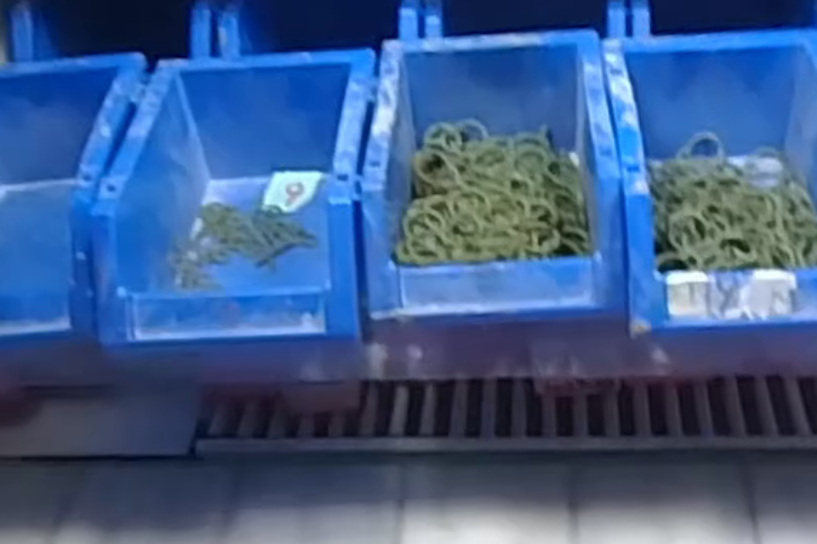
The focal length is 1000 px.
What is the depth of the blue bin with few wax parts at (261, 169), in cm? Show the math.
Edge pixels: (233, 61), (233, 359)
Actual span ~ 15.5 cm
Apparent span = 359 - 61 = 298 px
Depth = focal length * actual span / apparent span = 1000 * 15.5 / 298 = 52.0 cm
